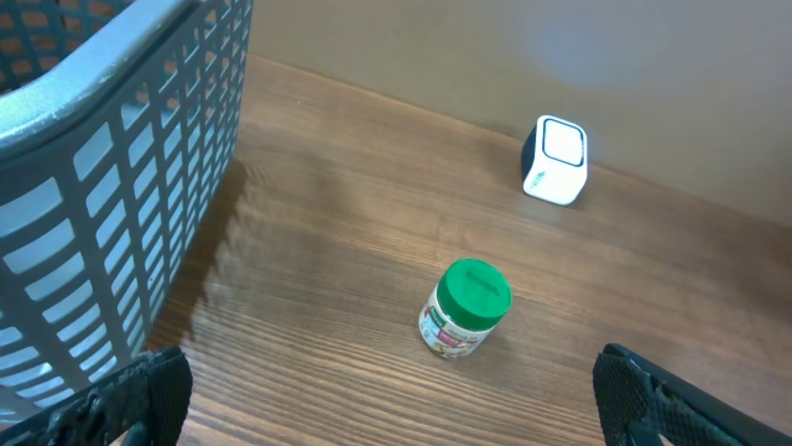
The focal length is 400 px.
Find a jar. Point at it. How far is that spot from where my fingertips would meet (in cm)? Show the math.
Where the fingertips would meet: pixel (392, 365), depth ≈ 9.5 cm
Jar: pixel (468, 304), depth ≈ 35.4 cm
Forward = object depth - fingertip depth = 35.4 - 9.5 = 25.9 cm
Right of the fingertips ≈ 6.4 cm
Down from the fingertips ≈ 3.7 cm
Total distance = √(forward² + right² + down²) = √(25.9² + 6.4² + 3.7²) = 26.9 cm
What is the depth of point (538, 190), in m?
0.636
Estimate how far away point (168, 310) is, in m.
0.365
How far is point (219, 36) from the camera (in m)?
0.284
